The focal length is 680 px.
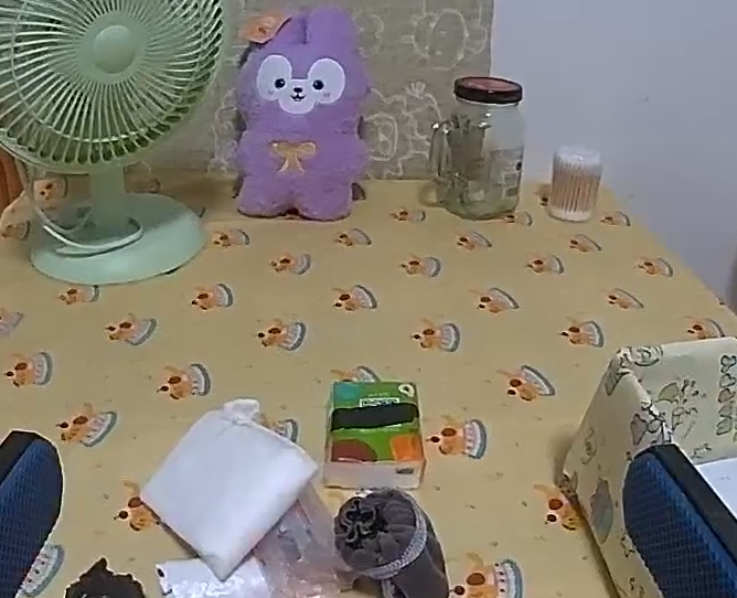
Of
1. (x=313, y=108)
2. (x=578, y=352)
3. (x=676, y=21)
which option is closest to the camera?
(x=578, y=352)

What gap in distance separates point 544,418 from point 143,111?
366mm

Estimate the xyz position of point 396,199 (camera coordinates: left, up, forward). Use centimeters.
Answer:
(-3.2, 11.0, 75.0)

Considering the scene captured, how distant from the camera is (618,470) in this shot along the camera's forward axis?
0.306 meters

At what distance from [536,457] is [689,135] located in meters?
0.618

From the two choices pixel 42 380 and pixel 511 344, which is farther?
pixel 511 344

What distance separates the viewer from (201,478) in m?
0.325

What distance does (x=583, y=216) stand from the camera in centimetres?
72.7

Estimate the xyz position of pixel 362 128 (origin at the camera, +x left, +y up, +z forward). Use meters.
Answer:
(0.006, 0.198, 0.775)

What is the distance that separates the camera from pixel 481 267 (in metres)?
0.619

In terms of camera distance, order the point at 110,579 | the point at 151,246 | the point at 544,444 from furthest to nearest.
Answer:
the point at 151,246, the point at 544,444, the point at 110,579

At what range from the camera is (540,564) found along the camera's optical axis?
1.080ft

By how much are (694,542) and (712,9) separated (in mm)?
864

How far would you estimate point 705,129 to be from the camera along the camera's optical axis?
2.701ft

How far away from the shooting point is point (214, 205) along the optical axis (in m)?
0.719

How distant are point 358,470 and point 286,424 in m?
0.072

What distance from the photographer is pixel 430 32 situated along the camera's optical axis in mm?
727

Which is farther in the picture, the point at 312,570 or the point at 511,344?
the point at 511,344

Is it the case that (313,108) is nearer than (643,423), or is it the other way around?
(643,423)

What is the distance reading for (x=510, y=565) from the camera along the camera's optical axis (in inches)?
12.97

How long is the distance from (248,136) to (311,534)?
473mm

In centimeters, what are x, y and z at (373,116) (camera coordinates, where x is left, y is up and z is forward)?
(-0.7, 21.1, 76.9)

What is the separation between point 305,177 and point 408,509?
1.451ft
